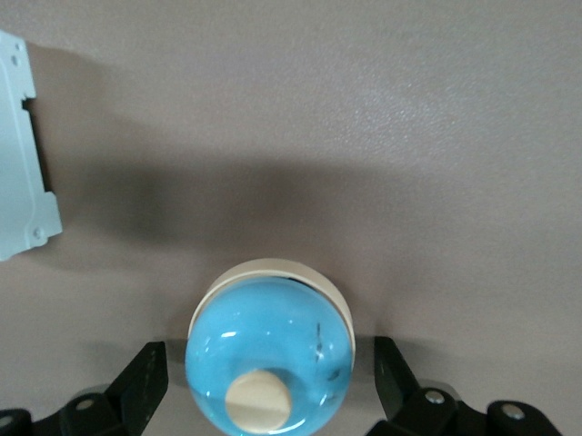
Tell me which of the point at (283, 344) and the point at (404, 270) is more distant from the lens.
The point at (404, 270).
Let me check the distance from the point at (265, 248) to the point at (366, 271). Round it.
0.04 m.
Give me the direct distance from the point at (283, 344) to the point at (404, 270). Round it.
0.06 m.
